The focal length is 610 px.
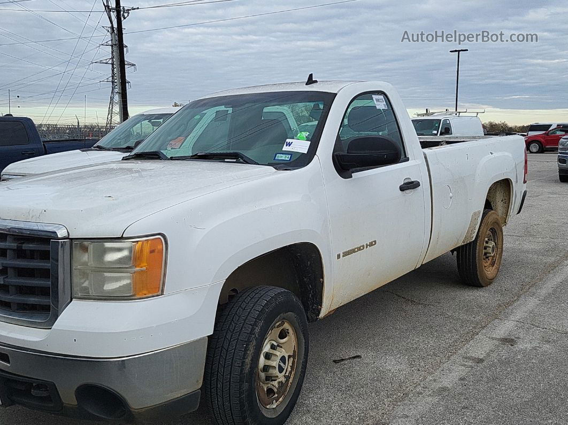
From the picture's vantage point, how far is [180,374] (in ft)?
8.77

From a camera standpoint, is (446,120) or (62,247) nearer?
(62,247)

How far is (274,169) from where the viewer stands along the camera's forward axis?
3.55 meters

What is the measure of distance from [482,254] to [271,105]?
2.83 metres

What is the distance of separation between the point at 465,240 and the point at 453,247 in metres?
0.26

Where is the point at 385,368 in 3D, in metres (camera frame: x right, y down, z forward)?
(0.69, 1.06, 4.11)

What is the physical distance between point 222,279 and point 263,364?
0.60 meters

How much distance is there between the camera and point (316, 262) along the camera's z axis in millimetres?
3559

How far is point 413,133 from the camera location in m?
4.76

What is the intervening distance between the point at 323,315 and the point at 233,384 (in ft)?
3.31

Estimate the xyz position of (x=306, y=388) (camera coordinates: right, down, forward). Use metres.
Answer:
(0.14, 1.11, 3.82)

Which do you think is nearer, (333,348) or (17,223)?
(17,223)

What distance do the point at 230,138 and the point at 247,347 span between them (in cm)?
166

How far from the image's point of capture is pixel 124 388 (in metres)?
2.52

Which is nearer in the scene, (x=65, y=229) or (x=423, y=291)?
(x=65, y=229)

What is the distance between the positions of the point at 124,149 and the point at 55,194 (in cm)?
626

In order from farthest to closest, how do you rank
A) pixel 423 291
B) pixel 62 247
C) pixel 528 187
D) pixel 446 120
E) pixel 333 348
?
pixel 446 120 → pixel 528 187 → pixel 423 291 → pixel 333 348 → pixel 62 247

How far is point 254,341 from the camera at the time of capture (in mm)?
2932

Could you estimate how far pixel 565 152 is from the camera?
16.8m

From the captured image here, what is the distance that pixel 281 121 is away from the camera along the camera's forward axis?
4.00 meters

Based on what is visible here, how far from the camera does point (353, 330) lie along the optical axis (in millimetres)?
4875

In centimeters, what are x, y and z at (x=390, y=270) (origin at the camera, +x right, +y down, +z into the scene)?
(76, 41, 434)

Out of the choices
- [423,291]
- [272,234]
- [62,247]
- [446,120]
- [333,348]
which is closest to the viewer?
[62,247]
